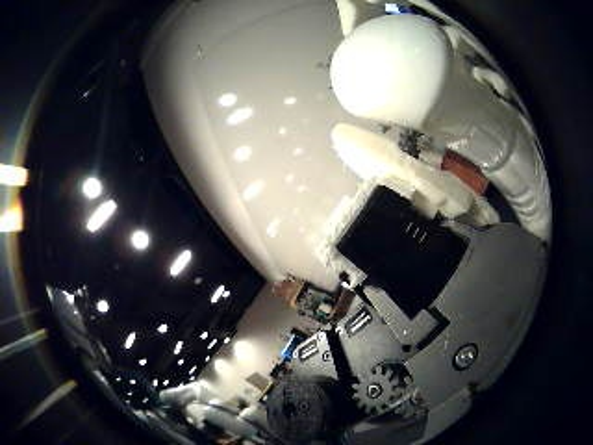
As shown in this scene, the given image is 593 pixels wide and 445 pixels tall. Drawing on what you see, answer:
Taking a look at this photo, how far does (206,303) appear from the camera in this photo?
3815mm

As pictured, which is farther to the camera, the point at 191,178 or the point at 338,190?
the point at 191,178

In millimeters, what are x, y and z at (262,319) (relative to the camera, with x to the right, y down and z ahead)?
(-1372, 4193, 5103)

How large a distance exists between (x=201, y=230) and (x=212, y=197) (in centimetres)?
187.9

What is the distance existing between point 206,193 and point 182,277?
8.901ft

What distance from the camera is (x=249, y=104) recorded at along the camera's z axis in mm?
618

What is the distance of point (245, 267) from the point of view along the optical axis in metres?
5.237

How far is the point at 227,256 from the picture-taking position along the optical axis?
4369 mm

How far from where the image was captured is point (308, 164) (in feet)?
2.421

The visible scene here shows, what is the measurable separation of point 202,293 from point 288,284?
3.273 metres

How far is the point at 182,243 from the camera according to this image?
2.996 meters

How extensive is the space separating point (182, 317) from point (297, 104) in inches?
217.46

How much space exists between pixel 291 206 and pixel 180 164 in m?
2.329

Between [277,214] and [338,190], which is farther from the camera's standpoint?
[277,214]

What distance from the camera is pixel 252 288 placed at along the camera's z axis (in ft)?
19.040

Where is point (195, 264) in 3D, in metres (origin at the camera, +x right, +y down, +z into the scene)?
(-2.814, 1.251, 3.396)

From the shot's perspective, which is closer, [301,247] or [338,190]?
[338,190]

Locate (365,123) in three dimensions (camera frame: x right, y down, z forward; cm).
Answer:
(26.9, -36.7, 43.3)

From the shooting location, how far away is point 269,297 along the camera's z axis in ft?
19.156

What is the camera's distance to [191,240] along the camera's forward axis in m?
3.221

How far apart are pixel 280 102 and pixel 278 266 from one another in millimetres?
2507

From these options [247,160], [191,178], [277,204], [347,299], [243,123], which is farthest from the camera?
[191,178]

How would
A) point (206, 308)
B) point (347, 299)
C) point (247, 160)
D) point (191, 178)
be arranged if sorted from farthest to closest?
point (206, 308) > point (191, 178) > point (347, 299) > point (247, 160)
